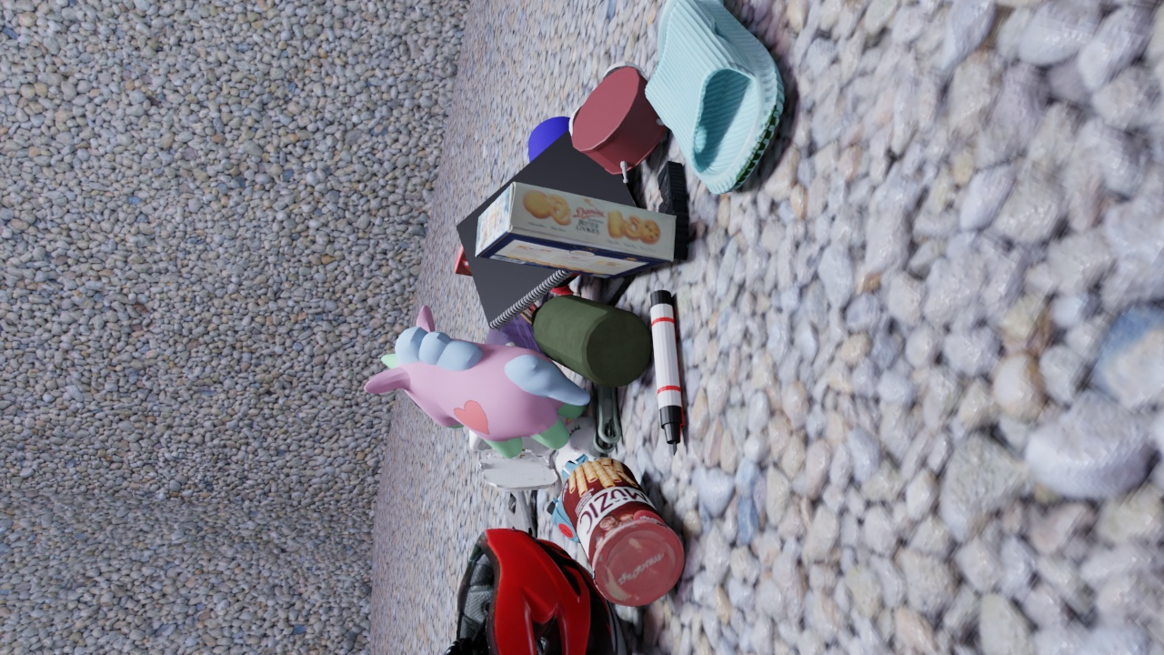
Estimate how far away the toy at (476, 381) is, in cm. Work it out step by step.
Edges: (383, 355), (567, 442)
Actual size parallel to the image plane ≈ 20.6 cm
Size in the image = √((567 - 383)² + (442 - 355)²) = 204 px
Focal length ≈ 830 px
Depth = focal length × actual size / size in the image = 830 × 20.6 / 204 = 83.8 cm
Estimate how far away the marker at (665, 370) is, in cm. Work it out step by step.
Edges: (659, 290), (674, 451)
Actual size parallel to the image plane ≈ 13.3 cm
Size in the image = √((674 - 659)² + (451 - 290)²) = 162 px
Depth = focal length × actual size / size in the image = 830 × 13.3 / 162 = 68.1 cm
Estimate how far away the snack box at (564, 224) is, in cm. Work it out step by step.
Edges: (478, 217), (675, 250)
Actual size parallel to the image plane ≈ 17.6 cm
Size in the image = √((675 - 478)² + (250 - 217)²) = 200 px
Depth = focal length × actual size / size in the image = 830 × 17.6 / 200 = 73.0 cm
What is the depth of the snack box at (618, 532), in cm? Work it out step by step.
Edges: (571, 469), (663, 596)
Actual size parallel to the image plane ≈ 12.7 cm
Size in the image = √((663 - 571)² + (596 - 469)²) = 157 px
Depth = focal length × actual size / size in the image = 830 × 12.7 / 157 = 67.1 cm
